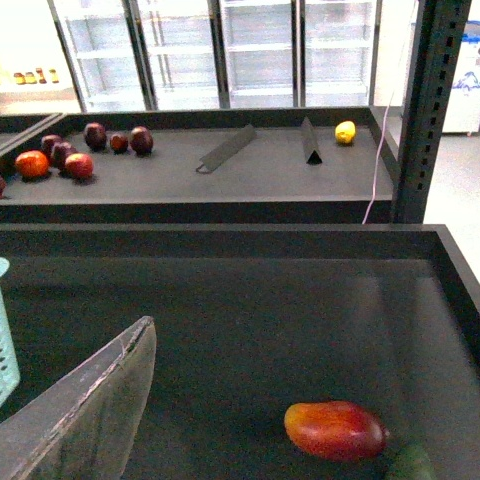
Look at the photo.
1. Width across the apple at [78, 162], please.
3.1 inches
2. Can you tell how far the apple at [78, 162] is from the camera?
46.0 inches
